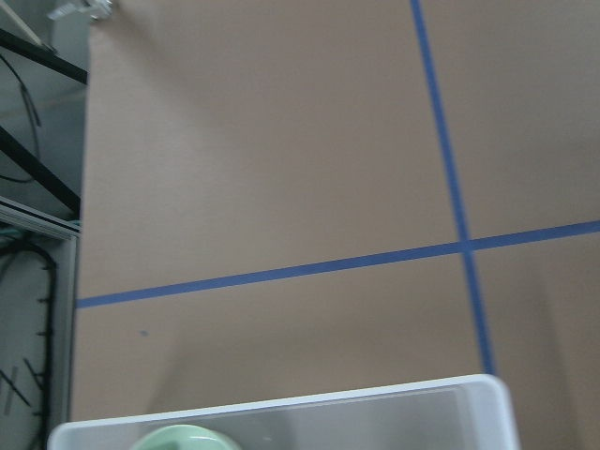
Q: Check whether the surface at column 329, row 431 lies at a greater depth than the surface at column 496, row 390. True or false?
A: True.
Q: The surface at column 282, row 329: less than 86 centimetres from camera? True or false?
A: True.
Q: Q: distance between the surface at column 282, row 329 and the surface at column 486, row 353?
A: ~17.8 centimetres.
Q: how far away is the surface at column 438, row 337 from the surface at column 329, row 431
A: ~12.4 centimetres.
